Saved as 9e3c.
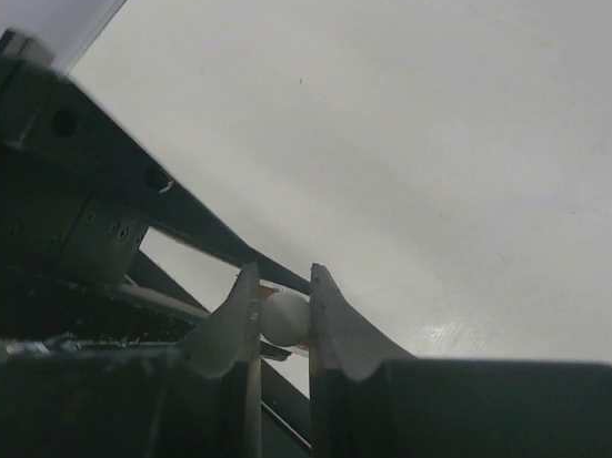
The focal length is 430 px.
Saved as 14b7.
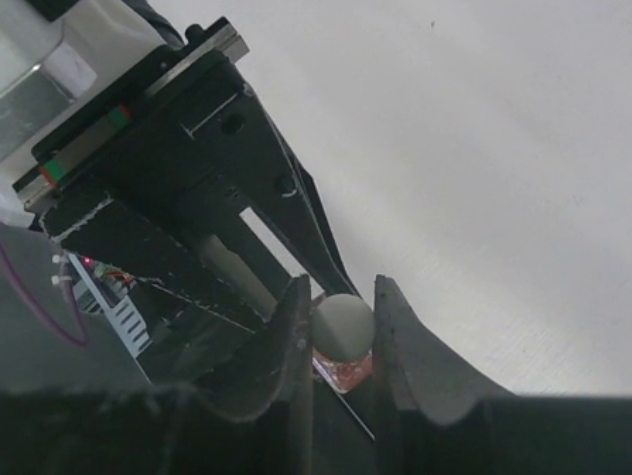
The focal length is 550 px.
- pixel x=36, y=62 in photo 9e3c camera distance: 104 millimetres
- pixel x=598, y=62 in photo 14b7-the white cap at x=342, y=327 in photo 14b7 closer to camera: the white cap at x=342, y=327 in photo 14b7
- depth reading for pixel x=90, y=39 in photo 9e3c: 605 millimetres
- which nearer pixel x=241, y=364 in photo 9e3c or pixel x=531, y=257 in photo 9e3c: pixel x=241, y=364 in photo 9e3c
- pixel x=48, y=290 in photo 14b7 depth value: 590 millimetres
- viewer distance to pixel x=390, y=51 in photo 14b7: 545 millimetres
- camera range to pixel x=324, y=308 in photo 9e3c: 102 millimetres
